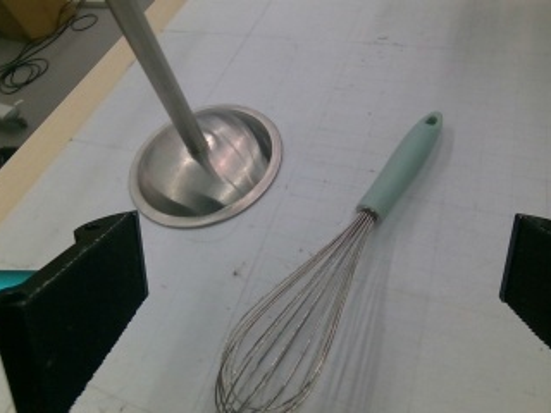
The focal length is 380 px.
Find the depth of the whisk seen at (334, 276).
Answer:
10.6 in
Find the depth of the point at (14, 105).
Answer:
63.3 in
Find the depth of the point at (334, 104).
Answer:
14.5 in
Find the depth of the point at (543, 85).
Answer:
13.1 in
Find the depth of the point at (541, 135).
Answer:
12.0 in
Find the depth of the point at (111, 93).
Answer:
17.5 in
